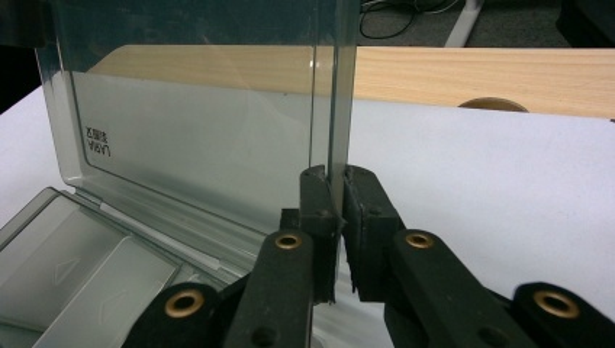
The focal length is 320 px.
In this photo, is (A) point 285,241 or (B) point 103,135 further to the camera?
(B) point 103,135

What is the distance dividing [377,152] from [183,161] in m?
0.112

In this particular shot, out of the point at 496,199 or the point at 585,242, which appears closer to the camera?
the point at 585,242

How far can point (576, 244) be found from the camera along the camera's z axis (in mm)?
129

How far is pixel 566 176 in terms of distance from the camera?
0.147 m

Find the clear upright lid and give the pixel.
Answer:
(219,138)

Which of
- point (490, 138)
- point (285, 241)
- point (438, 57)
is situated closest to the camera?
point (285, 241)

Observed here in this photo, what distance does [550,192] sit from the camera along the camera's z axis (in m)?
0.145

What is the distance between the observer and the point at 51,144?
322 mm

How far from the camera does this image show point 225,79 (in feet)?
0.454

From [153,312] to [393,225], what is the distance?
0.179 ft

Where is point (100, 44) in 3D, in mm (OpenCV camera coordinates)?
(-110, -70, 168)

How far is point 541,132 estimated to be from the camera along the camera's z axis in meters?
0.164

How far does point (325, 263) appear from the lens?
0.078 m

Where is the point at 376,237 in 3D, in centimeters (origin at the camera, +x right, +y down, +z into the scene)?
(1.7, 1.5, 7.7)

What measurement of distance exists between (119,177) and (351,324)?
0.505 feet

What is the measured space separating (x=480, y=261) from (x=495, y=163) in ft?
0.182

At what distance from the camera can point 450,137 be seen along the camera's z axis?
0.181 m
